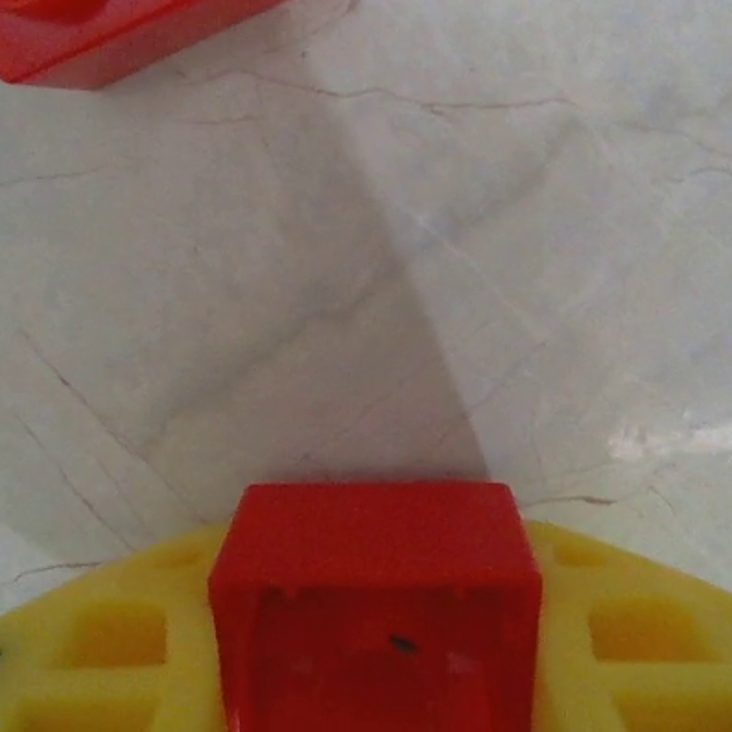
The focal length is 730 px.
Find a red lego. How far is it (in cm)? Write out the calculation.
Location: (375, 594)
Edge pixels: (212, 605), (541, 605)
Size in pixels = 541 − 212 = 329 px
True size ≈ 3.0 cm
Distance from the camera = focal length × true size / size in pixels = 730 × 3.0 / 329 = 6.7 cm
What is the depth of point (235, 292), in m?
0.086
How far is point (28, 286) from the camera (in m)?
0.086
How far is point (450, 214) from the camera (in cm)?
8.4
